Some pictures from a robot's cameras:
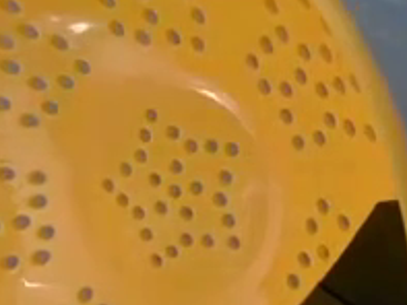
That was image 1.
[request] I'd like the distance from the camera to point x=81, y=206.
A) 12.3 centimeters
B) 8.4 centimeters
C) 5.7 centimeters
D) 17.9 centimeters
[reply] D
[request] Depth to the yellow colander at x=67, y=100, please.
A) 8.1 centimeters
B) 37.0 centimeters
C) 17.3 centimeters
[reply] C
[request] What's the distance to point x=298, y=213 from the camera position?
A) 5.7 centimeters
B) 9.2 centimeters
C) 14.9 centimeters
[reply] C
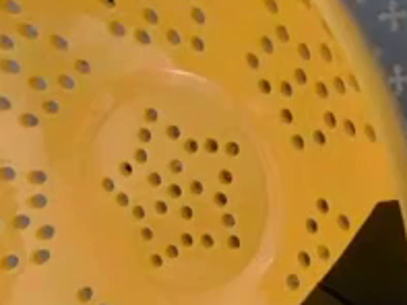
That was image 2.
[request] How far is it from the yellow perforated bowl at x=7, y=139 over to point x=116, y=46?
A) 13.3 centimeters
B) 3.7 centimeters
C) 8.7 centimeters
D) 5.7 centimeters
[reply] B
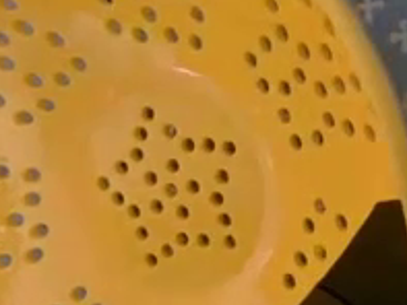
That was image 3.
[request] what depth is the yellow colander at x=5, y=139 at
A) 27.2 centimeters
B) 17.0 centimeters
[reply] B
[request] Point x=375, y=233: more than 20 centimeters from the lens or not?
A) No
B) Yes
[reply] A
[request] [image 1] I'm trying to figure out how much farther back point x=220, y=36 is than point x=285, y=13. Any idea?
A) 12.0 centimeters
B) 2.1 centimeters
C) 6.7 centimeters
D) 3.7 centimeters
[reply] B
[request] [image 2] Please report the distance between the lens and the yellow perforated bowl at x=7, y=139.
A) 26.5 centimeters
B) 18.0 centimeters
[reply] B
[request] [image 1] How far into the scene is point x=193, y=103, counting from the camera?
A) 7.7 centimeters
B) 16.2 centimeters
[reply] B
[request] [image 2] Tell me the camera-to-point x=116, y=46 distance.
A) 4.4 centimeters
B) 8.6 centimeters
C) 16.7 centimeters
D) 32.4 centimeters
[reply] C
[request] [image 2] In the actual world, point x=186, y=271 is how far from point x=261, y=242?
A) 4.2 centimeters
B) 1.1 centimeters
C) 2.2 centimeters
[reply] C
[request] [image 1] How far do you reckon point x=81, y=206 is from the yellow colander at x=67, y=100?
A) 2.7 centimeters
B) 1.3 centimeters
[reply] A
